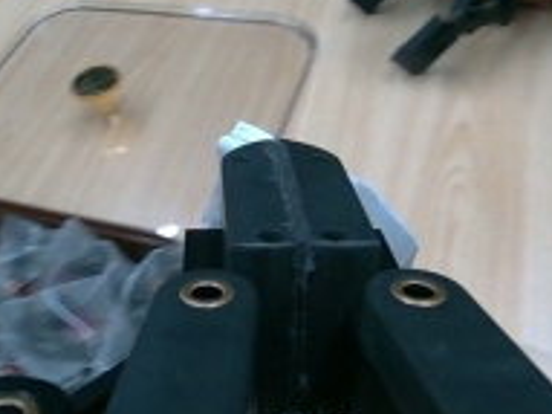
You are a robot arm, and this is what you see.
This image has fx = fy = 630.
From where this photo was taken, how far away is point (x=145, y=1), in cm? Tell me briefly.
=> The depth of point (x=145, y=1) is 52 centimeters.
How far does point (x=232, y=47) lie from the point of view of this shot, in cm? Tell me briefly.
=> The range from the camera to point (x=232, y=47) is 47 centimeters.
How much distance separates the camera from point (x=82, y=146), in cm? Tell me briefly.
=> The camera is separated from point (x=82, y=146) by 42 centimeters.
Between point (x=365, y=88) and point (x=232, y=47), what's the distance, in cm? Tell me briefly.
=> Taking depth into account, point (x=365, y=88) and point (x=232, y=47) are 11 centimeters apart.
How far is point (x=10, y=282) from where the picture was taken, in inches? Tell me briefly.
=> From where the picture was taken, point (x=10, y=282) is about 11 inches away.
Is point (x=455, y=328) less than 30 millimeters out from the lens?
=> no
